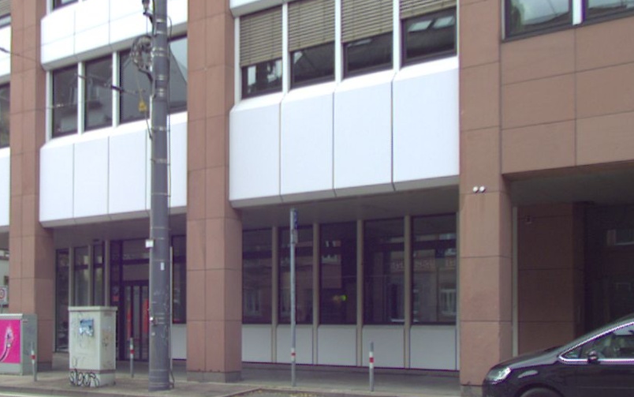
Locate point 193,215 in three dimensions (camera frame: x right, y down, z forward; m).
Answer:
(-2.71, 0.35, 17.23)

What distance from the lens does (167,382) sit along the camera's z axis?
15176 millimetres

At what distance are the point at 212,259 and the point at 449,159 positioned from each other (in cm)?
524

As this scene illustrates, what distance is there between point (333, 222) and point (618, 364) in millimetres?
9935

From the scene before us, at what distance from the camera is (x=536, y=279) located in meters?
17.8

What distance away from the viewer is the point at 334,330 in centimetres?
1981

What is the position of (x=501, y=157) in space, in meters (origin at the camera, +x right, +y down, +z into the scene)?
(3.03, -0.62, 14.37)

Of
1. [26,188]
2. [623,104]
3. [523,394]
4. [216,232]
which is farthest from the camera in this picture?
[26,188]

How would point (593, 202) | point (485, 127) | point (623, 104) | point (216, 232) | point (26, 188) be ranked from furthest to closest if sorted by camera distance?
point (26, 188)
point (593, 202)
point (216, 232)
point (485, 127)
point (623, 104)

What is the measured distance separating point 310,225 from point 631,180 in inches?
307

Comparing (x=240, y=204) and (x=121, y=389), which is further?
(x=240, y=204)

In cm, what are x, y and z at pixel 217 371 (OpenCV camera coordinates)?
(-210, 355, 1648)

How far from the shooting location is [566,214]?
1773cm

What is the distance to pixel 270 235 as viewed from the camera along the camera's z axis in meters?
24.4

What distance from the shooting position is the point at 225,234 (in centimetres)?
1685

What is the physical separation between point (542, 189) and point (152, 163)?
8.23 m

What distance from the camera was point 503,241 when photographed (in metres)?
14.2

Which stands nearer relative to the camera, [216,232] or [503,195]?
[503,195]

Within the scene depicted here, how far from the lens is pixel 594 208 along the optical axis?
18.5 m

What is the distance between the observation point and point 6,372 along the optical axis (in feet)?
61.0

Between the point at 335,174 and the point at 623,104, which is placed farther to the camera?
the point at 335,174

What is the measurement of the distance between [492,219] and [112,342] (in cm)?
783

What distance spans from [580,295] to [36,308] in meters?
12.8
